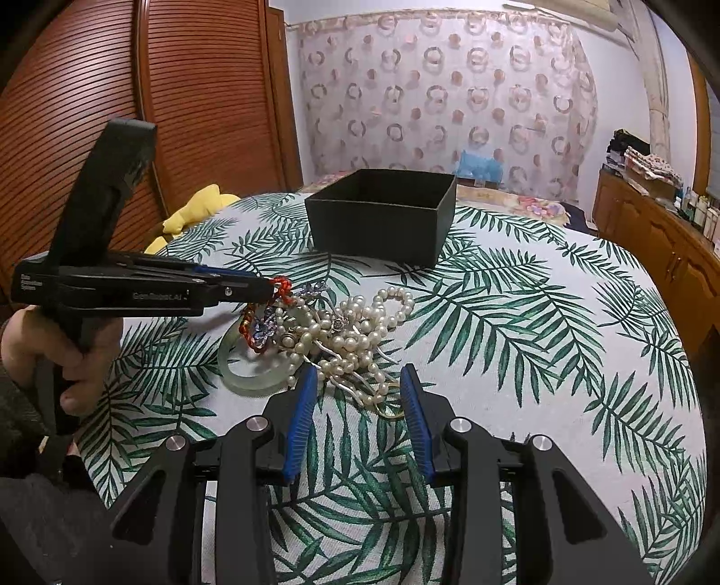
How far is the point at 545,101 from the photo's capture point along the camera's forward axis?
1.21m

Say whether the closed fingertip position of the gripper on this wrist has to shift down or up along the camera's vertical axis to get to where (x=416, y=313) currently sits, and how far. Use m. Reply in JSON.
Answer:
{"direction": "up", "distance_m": 0.029}

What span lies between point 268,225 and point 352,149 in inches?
81.20

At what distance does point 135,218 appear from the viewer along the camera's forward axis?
2.318 ft

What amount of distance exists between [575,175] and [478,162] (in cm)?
79.0

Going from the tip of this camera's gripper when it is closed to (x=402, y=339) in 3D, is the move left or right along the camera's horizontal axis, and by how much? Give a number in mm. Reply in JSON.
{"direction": "right", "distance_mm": 28}

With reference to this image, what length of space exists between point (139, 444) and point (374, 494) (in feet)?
0.51

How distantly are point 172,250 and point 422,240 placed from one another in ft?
1.19

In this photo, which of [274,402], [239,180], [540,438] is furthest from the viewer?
[239,180]

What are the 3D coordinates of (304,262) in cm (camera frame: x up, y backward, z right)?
(4.1, -27.0, -5.3)

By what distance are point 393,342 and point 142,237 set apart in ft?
3.35

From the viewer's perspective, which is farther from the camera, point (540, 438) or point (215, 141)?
point (215, 141)

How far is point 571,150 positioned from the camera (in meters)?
1.32

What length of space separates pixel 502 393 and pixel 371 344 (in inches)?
3.30

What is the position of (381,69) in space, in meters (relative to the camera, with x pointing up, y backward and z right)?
(1.774, -1.532, 0.178)

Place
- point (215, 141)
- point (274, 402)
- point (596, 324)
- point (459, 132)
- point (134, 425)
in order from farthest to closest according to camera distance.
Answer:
point (459, 132)
point (215, 141)
point (596, 324)
point (134, 425)
point (274, 402)

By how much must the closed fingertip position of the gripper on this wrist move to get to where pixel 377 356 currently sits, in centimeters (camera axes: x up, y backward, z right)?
(0.3, -4.3, 1.1)

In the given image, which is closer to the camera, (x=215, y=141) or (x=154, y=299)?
(x=154, y=299)

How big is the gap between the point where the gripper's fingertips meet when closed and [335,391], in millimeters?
33

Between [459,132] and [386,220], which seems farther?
[459,132]

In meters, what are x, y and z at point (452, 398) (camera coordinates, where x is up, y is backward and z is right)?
(-0.053, -0.143, 0.053)

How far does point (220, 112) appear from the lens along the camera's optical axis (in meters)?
0.86

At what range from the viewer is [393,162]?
2.01m

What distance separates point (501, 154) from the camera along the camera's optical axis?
163.4 cm

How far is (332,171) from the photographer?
225.3 centimetres

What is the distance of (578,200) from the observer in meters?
1.51

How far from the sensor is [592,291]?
0.20 m
